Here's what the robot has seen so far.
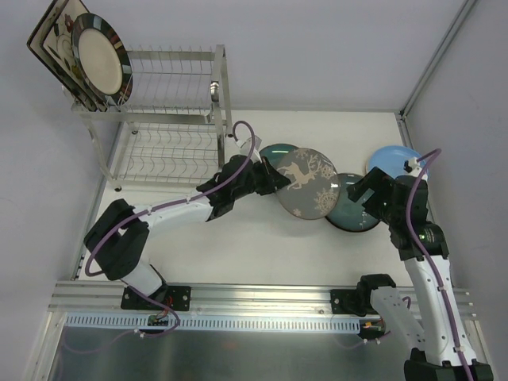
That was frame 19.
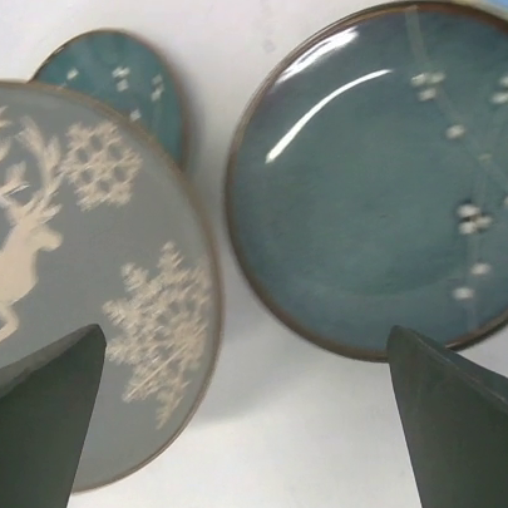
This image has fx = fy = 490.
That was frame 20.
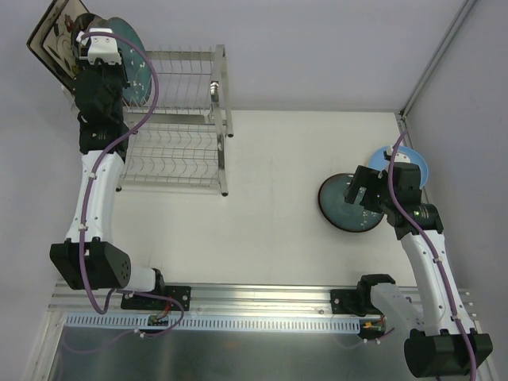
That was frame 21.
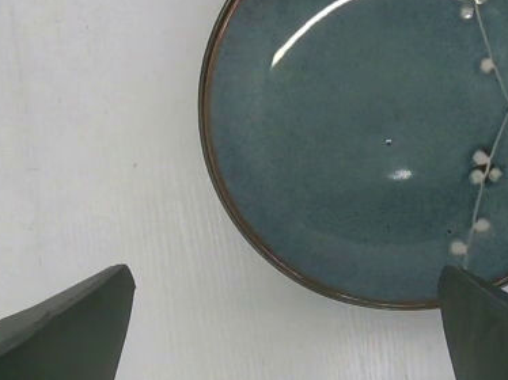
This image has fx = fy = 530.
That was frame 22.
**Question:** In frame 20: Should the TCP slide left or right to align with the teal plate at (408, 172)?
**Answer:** right

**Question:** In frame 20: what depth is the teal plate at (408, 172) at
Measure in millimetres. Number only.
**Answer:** 310

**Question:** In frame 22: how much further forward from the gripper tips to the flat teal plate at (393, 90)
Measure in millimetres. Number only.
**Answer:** 161

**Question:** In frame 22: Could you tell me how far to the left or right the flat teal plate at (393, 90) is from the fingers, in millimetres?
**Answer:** right: 61

